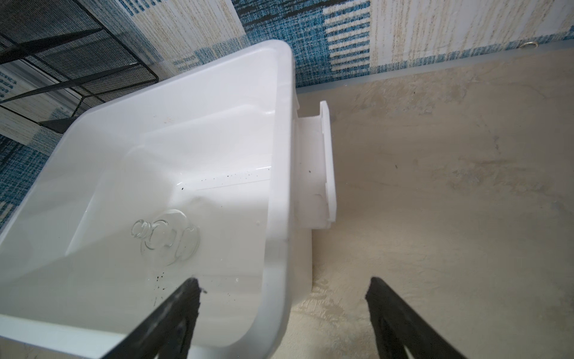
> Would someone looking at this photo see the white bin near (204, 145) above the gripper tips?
Yes
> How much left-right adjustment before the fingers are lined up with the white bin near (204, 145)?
Left: 11.9 cm
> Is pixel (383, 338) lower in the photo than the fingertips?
Yes
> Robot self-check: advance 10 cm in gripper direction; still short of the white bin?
Yes
